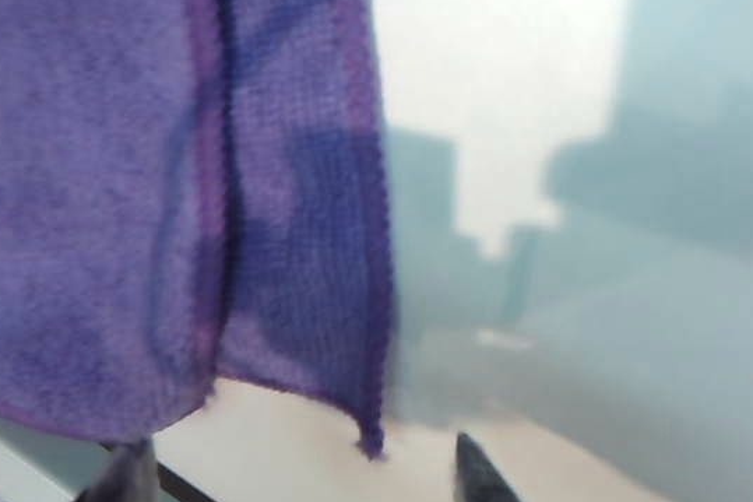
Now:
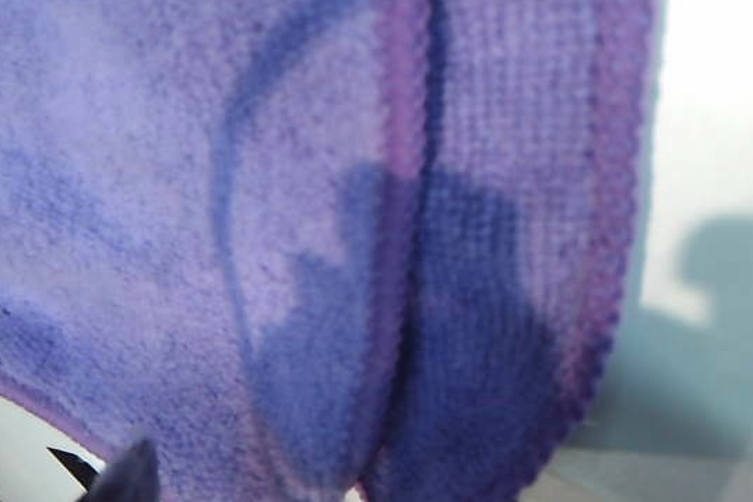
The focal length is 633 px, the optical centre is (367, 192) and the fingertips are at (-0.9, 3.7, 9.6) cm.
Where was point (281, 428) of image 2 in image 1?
[135, 328]
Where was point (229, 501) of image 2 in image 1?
[95, 407]
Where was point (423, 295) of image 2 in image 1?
[241, 185]
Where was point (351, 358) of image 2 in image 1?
[187, 249]
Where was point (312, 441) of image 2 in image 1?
[161, 328]
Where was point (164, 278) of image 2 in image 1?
[17, 222]
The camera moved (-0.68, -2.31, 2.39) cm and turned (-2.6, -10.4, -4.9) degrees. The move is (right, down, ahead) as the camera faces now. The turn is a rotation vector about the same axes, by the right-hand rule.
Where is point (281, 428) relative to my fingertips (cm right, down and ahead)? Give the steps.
In image 1: (135, 328)
Lens distortion: small
Corrected for the turn = (135, 328) rotated by (2.6, 10.4, 4.9) degrees = (251, 278)
Parallax in y = 278 - 428 = -150 px
Pixels from centre = 278 - 192 = 86 px
Depth = (focal length × move down - pixels from centre × move ahead) / parallax = (633 × (-2.31) - 86 × 2.39) / (-150) = (-1462.23 - 205.54) / (-150) = -1667.77 / (-150) = 11.1 cm
Right of the camera = (x - centre x) × depth / focal length = (281 - 367) × 11.1 / 633 = -1.5 cm
Down from the camera = (y - centre y) × depth / focal length = (428 - 192) × 11.1 / 633 = 4.1 cm
From the fingertips = (right, down, depth) - fingertips = (-1.5, 4.1, 11.1) - (-0.9, 3.7, 9.6) = (-0.6, 0.4, 1.5) cm
If I closed now, would that point be between the fingertips? maybe
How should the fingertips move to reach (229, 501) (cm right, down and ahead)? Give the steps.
In image 1: (95, 407)
Lens distortion: small
Corrected for the turn = (95, 407) rotated by (2.6, 10.4, 4.9) degrees = (210, 346)
Parallax in y = 346 - 501 = -155 px
Pixels from centre = 346 - 192 = 154 px
Depth = (focal length × move down - pixels from centre × move ahead) / parallax = (633 × (-2.31) - 154 × 2.39) / (-155) = (-1462.23 - 368.06) / (-155) = -1830.29 / (-155) = 11.8 cm
Right of the camera = (x - centre x) × depth / focal length = (229 - 367) × 11.8 / 633 = -2.6 cm
Down from the camera = (y - centre y) × depth / focal length = (501 - 192) × 11.8 / 633 = 5.8 cm
From the fingertips = (right, down, depth) - fingertips = (-2.6, 5.8, 11.8) - (-0.9, 3.7, 9.6) = (-1.7, 2.1, 2.2) cm
If I closed now, would that point be between the fingertips? no
